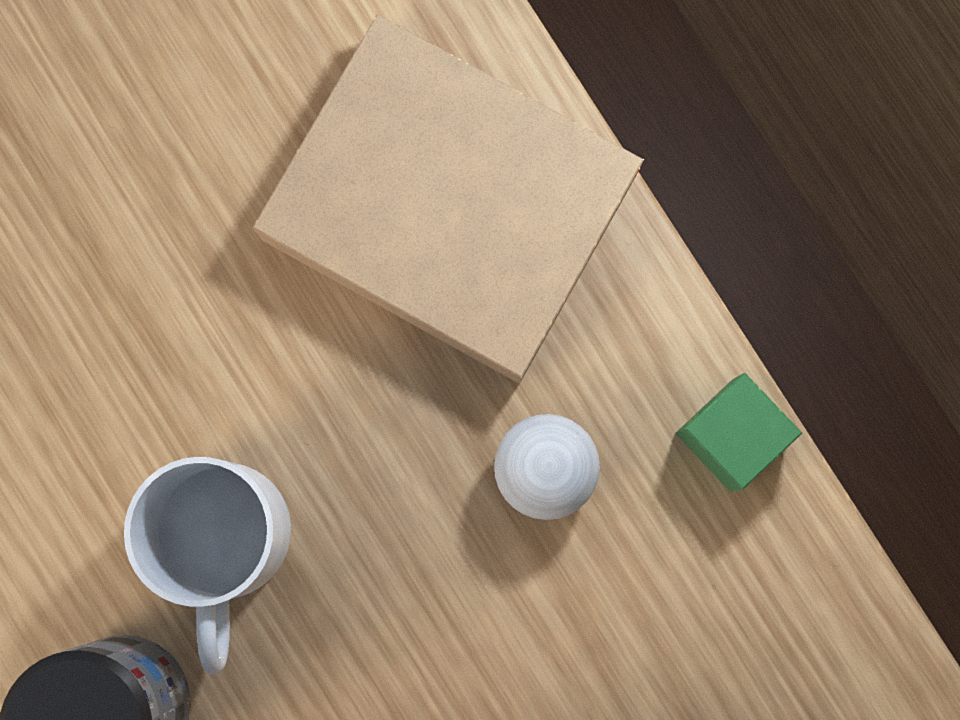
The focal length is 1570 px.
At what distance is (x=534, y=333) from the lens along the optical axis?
842 mm

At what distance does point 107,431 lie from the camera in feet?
2.873

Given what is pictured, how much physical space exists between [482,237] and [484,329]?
5.0 cm

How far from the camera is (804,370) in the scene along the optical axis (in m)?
1.589

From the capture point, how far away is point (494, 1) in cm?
90.1

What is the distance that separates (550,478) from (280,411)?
163 millimetres

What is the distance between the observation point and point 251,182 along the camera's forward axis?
0.890 metres

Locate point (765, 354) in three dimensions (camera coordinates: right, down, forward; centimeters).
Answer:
(28.9, -0.6, 159.1)

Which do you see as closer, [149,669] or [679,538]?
[149,669]

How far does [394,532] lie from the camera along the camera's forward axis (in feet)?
2.855

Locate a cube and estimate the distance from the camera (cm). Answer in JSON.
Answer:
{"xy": [738, 433], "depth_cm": 83.2}

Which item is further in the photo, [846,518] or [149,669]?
[846,518]

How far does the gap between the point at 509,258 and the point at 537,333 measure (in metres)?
0.043

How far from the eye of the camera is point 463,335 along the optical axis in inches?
33.13

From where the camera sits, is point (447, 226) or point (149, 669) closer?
point (149, 669)

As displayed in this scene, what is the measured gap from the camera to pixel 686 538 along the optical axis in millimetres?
870

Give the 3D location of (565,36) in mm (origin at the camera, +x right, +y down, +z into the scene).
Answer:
(88, -334, 1624)

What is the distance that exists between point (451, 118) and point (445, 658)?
0.969 feet

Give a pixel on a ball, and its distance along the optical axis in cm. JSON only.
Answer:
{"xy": [547, 466], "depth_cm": 81.7}
